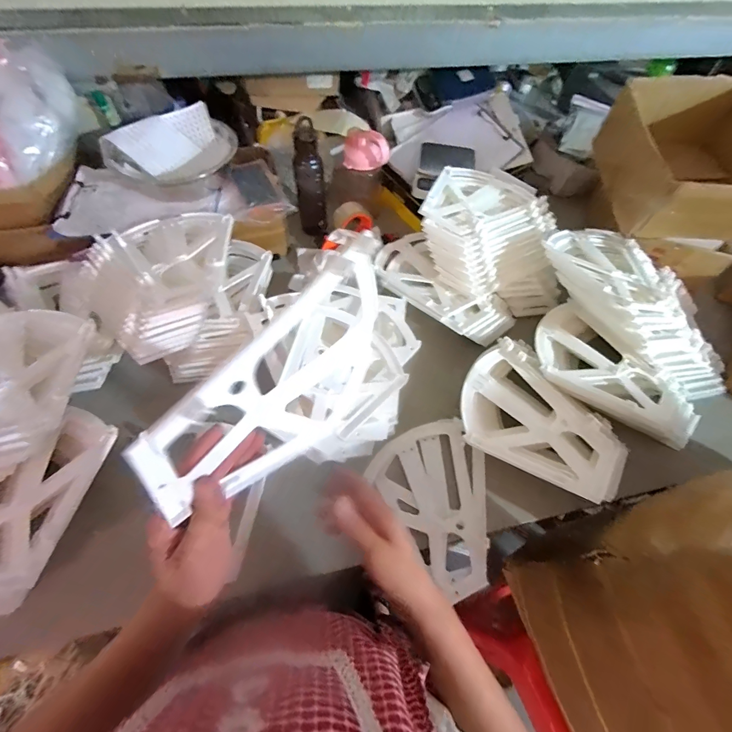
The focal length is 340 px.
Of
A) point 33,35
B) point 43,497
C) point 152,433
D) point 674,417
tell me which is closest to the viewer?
point 152,433

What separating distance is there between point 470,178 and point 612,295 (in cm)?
39.1

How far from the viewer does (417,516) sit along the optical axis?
20.98 inches

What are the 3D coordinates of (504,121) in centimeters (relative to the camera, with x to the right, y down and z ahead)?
(36.8, -64.7, 89.7)

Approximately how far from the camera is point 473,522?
52.9 centimetres

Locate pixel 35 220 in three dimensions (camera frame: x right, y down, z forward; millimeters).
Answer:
(-720, -317, 738)

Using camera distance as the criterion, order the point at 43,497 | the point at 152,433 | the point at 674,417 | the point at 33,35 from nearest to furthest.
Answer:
the point at 152,433 → the point at 43,497 → the point at 674,417 → the point at 33,35

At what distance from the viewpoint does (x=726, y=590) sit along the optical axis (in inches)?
13.48

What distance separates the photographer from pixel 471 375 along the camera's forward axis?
1.955 ft

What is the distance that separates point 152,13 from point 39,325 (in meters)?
0.624

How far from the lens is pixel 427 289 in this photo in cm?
69.8

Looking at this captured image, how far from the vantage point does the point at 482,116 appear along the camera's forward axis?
895mm

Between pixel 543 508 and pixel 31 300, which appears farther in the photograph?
pixel 31 300

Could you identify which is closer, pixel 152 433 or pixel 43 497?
pixel 152 433

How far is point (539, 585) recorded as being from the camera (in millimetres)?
682

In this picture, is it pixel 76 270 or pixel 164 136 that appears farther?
pixel 164 136

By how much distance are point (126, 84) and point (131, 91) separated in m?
0.013

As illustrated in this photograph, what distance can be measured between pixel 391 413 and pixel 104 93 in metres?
0.879

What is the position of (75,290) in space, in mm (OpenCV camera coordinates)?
(-542, -142, 632)

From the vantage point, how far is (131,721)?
232 mm

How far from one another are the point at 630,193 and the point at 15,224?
4.115 ft

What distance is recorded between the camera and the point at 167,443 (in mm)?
238

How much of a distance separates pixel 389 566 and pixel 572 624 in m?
0.524
